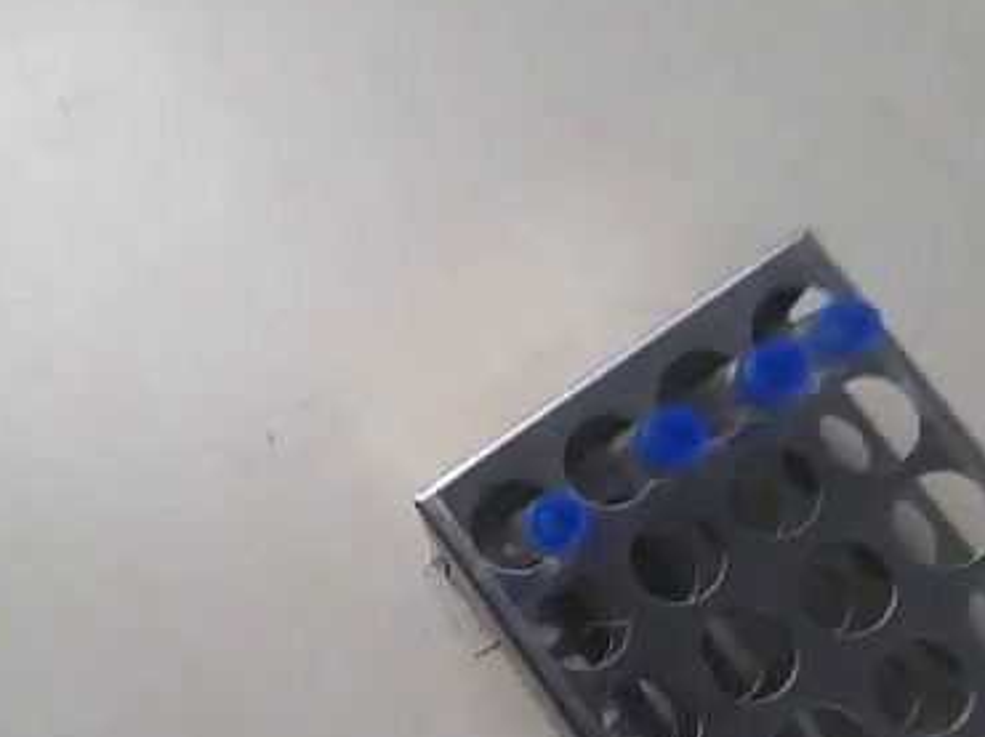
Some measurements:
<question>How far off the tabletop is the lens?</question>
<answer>37.4 centimetres</answer>
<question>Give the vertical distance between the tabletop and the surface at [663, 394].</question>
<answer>8.3 centimetres</answer>
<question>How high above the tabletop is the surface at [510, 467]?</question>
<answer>8.8 centimetres</answer>
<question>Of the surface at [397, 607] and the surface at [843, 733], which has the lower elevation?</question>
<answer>the surface at [397, 607]</answer>
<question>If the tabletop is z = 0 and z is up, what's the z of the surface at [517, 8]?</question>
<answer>0.0 centimetres</answer>
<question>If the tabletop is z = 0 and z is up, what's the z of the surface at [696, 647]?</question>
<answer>8.1 centimetres</answer>
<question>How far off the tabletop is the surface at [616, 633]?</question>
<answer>8.0 centimetres</answer>
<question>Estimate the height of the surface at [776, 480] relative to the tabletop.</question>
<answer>8.4 centimetres</answer>
